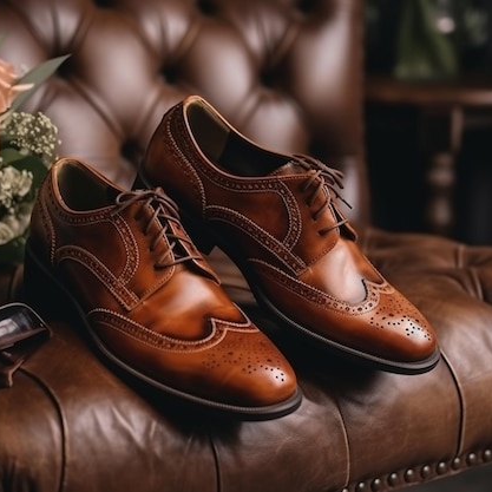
Measured from the camera, the brown leather shoe seen at (284, 237) is 45.0 inches away.
In reality, the brown leather shoe seen at (284, 237) is 4.0 inches wide.
